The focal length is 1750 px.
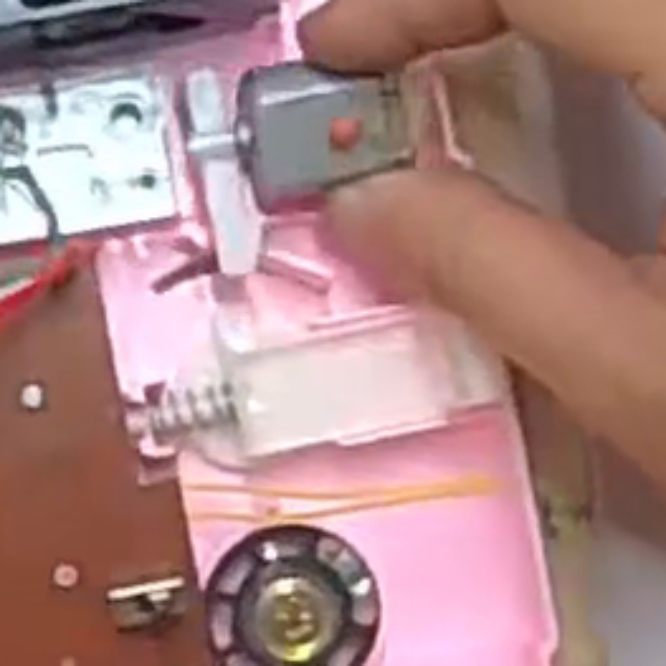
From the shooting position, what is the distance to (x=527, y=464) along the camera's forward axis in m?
0.276

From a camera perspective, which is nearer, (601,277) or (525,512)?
(601,277)

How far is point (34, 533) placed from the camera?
0.268m

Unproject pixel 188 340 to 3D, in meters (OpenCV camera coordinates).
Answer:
(-0.024, 0.001, 0.284)

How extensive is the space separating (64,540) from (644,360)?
9.5cm

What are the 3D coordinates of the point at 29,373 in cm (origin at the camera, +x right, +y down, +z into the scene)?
(-4.7, 0.6, 27.0)

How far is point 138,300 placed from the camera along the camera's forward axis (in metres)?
0.283

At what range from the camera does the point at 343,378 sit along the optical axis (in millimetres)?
277

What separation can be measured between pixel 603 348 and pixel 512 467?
44 millimetres

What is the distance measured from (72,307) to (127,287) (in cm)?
1.3

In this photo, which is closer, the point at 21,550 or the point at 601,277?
the point at 601,277

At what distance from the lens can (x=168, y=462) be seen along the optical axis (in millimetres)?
279

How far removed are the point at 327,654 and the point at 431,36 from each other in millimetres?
100

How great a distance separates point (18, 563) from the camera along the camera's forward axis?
0.878ft

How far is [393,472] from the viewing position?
28.4cm

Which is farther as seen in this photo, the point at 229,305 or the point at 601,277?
the point at 229,305

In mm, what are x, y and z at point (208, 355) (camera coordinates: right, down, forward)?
(-20, 4, 281)

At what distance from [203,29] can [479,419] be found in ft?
0.246

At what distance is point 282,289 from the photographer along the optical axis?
28.5cm

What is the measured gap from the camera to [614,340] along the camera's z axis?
23.6cm

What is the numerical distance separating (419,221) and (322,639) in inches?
2.65
